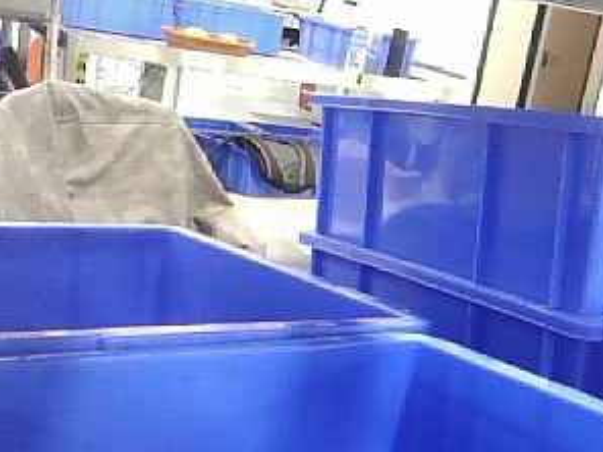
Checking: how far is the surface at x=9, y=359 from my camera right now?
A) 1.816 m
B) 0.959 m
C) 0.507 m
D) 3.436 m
C)
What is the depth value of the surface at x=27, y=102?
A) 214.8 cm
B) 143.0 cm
A)
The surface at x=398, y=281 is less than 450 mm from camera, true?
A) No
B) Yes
A)
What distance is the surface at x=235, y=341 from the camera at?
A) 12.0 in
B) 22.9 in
B)
